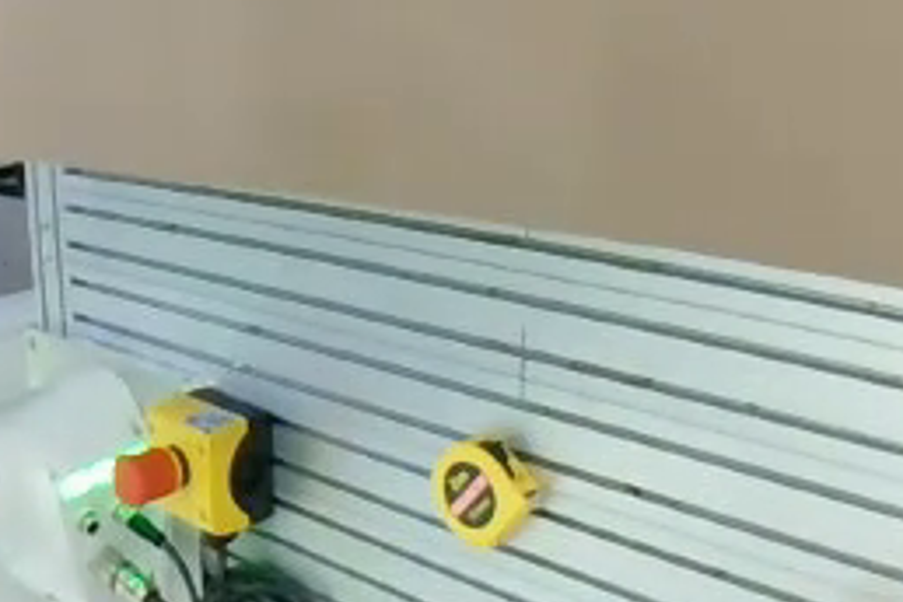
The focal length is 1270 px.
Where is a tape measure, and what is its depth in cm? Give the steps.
Location: (484, 484)
Opposite edges: (445, 454), (519, 528)
Size in the image = sqrt((519 - 445)^2 + (528 - 454)^2) = 105 px
True size ≈ 6.1 cm
Distance from the camera = focal length * true size / size in the image = 1270 * 6.1 / 105 = 73.8 cm
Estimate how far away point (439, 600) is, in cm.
78.9
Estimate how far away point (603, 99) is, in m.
0.45
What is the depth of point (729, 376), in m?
0.59
